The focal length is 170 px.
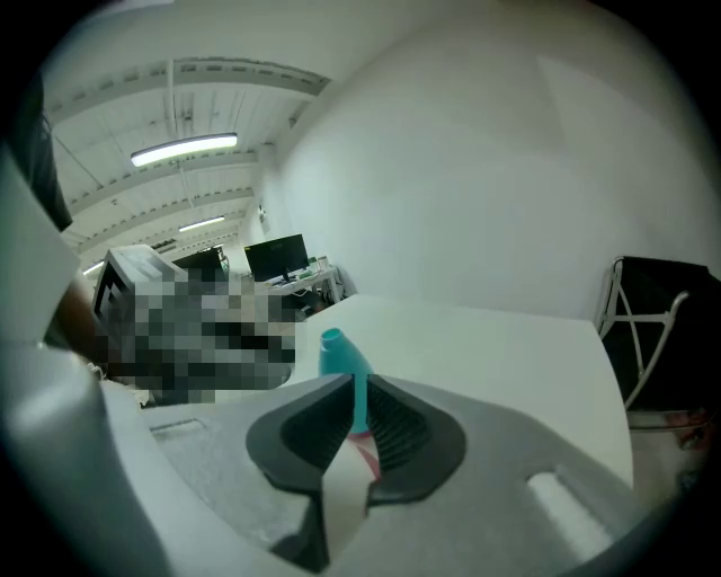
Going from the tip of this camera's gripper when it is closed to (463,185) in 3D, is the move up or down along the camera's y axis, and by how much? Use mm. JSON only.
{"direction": "up", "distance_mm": 655}

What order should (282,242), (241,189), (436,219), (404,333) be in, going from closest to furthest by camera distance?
(404,333) → (436,219) → (282,242) → (241,189)

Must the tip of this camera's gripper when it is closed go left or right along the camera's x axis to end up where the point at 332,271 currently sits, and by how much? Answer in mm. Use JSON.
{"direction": "left", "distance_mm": 306}

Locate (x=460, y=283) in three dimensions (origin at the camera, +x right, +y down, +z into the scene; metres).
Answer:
(0.659, -0.035, 1.058)

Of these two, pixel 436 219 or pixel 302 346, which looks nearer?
pixel 302 346

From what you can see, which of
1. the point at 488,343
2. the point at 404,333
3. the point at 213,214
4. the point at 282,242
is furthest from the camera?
the point at 213,214

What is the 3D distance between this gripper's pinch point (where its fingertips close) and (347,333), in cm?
36.5

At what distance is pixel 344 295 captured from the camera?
203.0cm

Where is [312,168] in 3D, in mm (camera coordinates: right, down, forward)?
(-553, -1335, 1626)

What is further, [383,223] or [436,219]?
[383,223]

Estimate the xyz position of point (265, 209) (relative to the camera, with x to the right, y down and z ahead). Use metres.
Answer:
(-1.605, -1.316, 2.448)

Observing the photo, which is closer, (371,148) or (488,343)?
(488,343)

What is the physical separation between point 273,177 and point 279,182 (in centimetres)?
13.3

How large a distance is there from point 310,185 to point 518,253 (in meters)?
2.044

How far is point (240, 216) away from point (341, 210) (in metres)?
4.369

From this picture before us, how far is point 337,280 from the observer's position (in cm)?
193.6

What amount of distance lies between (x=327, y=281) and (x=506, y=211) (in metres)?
1.670

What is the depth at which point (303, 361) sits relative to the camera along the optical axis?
37.0 centimetres

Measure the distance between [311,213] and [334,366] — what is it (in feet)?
6.889

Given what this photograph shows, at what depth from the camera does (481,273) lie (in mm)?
934

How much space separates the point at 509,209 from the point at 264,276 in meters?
1.928

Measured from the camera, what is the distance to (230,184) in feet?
8.784

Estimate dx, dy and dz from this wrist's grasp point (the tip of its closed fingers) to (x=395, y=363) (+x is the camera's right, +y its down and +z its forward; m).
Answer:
(0.072, 0.092, 0.205)

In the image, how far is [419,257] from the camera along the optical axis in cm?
120.9

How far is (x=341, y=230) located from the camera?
1674mm

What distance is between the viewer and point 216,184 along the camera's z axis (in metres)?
2.440

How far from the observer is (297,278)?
1637 millimetres
